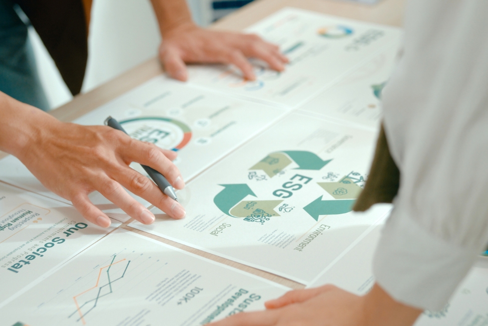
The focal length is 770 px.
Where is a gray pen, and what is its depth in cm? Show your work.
Position in the image: (148, 170)
Endpoints: (107, 118), (176, 201)
Apparent size = √((176 − 107)² + (201 − 118)²) = 108 px
Actual size ≈ 12.5 cm
Depth = focal length × actual size / apparent size = 770 × 12.5 / 108 = 89.1 cm
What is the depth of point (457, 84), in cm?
58.7
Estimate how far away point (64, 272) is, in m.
0.795
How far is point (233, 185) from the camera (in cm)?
90.6
